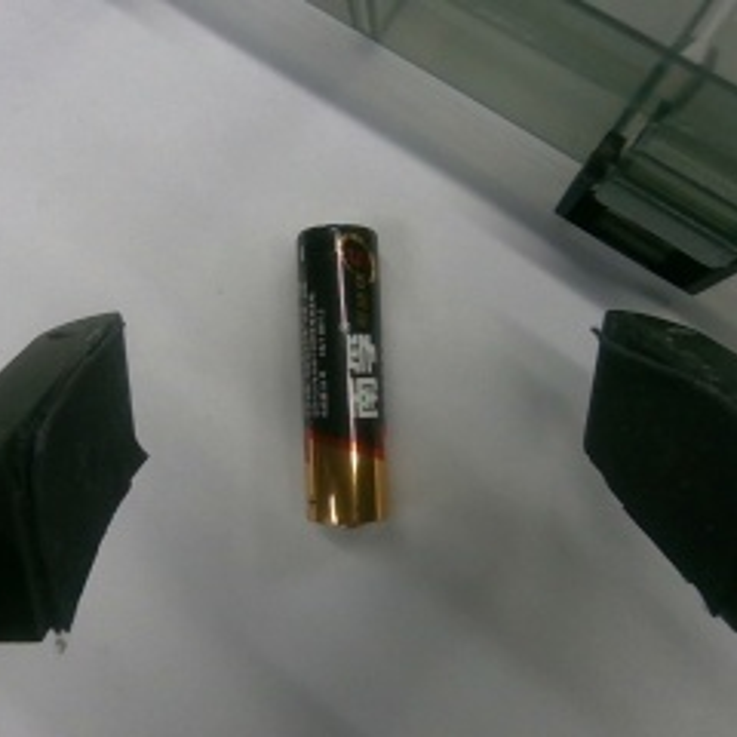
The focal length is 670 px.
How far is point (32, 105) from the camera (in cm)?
13.2
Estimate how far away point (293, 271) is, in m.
0.122
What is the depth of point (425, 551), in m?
0.117
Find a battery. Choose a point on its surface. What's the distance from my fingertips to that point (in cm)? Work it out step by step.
Where the fingertips would meet: pixel (364, 419), depth ≈ 11.2 cm
Battery: pixel (348, 495), depth ≈ 10.8 cm
Ahead = object depth - fingertip depth = 10.8 - 11.2 = -0.4 cm
Right of the fingertips ≈ -0.3 cm
Down from the fingertips ≈ 1.2 cm
Distance = √(ahead² + right² + down²) = √((-0.4)² + (-0.3)² + 1.2²) = 1.3 cm
